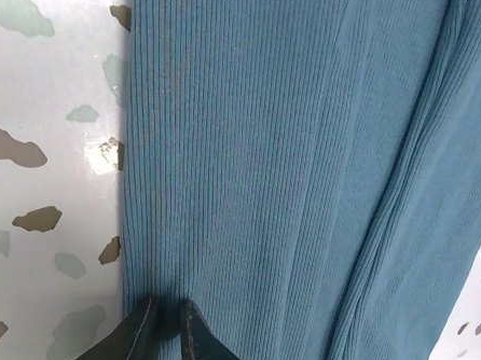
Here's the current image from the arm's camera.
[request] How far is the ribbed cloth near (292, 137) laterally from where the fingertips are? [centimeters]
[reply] Approximately 4.4 cm right.
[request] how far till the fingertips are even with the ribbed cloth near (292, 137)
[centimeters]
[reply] About 4.5 cm along the axis.
